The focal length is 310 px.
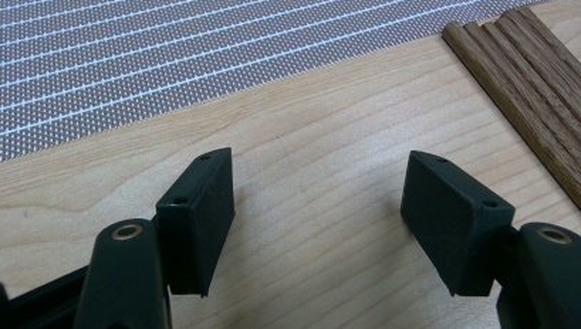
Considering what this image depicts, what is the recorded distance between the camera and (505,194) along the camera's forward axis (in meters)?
0.110

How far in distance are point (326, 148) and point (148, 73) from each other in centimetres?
8.3

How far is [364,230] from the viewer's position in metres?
0.104

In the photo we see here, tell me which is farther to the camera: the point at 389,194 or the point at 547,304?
the point at 389,194

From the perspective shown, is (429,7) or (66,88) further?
(429,7)

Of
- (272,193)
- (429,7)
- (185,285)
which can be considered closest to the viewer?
(185,285)

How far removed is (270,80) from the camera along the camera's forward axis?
0.429 ft

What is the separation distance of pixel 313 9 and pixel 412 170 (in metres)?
0.103

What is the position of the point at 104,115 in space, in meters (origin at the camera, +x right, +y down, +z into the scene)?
(-0.074, -0.020, 0.122)

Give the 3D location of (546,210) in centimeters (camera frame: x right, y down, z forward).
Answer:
(9.0, 1.6, 10.8)

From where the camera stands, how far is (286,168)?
0.373 ft

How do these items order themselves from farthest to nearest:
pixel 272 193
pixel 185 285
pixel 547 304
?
pixel 272 193 > pixel 185 285 > pixel 547 304

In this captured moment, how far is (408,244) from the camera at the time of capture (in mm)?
102

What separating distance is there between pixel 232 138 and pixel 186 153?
0.059 ft

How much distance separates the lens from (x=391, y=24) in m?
0.146

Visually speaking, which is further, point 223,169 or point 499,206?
point 223,169

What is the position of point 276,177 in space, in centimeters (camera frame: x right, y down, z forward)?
(-0.5, 0.5, 11.2)

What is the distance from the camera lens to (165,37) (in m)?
0.141

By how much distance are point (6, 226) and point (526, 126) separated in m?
0.191

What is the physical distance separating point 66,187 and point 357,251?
4.11 inches

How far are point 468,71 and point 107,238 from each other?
0.147 m

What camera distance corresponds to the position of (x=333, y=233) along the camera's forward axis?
10.4cm

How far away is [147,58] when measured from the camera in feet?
0.445
